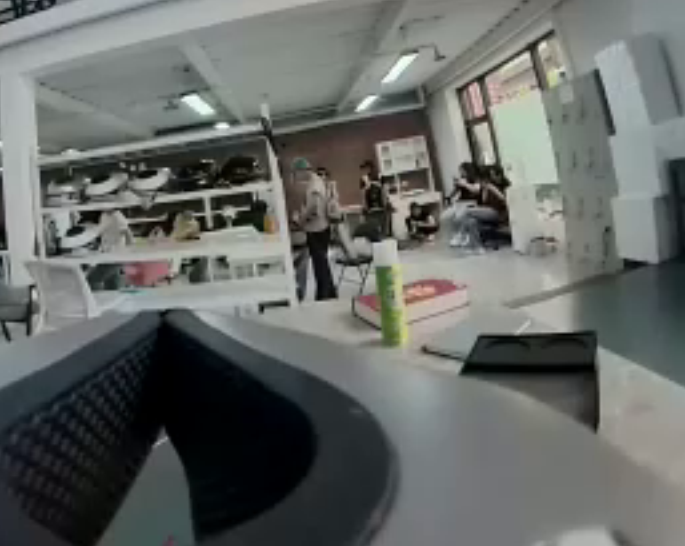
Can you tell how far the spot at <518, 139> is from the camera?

approximately 5.663 m

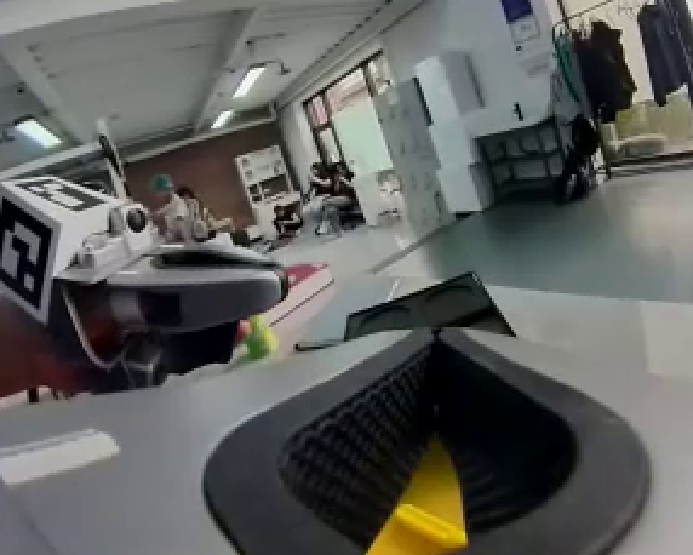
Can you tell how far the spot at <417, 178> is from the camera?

approximately 4.082 m

